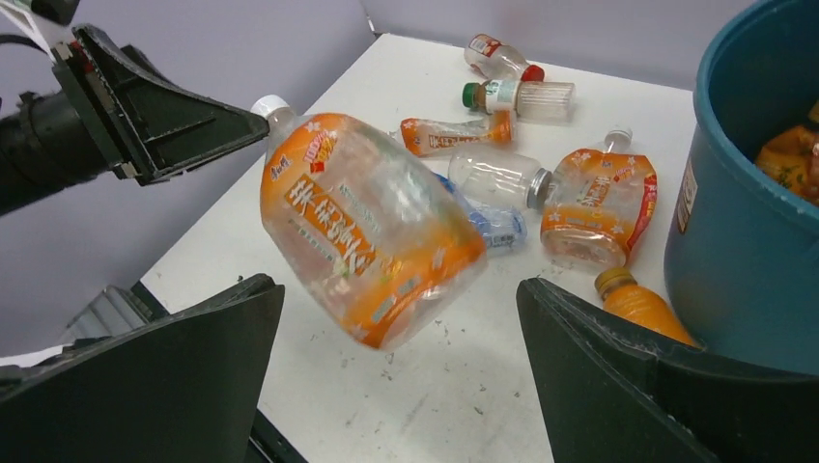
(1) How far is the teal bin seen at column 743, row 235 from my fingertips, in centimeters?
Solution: About 23.5 cm
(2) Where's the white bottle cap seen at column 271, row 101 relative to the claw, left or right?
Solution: Left
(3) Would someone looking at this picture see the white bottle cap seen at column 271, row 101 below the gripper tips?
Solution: No
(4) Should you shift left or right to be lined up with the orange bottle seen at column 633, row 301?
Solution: Right
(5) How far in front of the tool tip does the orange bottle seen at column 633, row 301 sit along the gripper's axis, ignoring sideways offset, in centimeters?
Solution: About 12.8 cm
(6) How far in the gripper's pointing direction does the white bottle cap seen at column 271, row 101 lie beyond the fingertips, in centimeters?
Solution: About 19.4 cm
